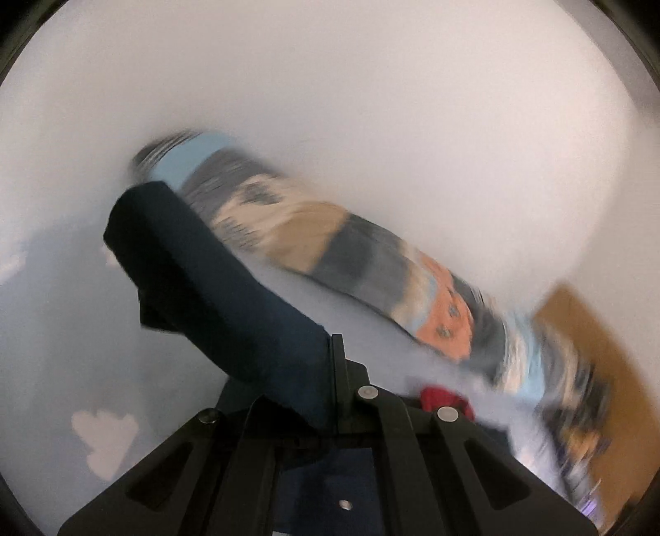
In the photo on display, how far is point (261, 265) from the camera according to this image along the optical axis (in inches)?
24.12

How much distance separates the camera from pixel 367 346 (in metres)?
0.557

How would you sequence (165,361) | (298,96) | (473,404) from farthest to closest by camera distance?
(298,96)
(473,404)
(165,361)

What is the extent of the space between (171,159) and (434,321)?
2.733ft

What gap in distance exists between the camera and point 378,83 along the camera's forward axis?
0.786m

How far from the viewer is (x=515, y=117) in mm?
720

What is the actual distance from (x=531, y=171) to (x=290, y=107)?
112.6 cm

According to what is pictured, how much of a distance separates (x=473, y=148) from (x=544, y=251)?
0.695 meters

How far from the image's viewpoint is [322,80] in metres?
0.808

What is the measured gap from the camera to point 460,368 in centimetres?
64.9

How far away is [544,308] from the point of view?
1.114 m

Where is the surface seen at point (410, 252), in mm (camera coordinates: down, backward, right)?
(-93, -899, 303)

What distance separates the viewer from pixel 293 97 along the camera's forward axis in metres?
0.859

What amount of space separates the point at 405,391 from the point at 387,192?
2.635 ft

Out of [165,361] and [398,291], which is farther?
[398,291]

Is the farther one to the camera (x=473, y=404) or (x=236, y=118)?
(x=236, y=118)

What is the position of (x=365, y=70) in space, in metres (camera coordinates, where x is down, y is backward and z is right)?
(-0.831, -0.761, 0.154)

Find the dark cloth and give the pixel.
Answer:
(213, 296)
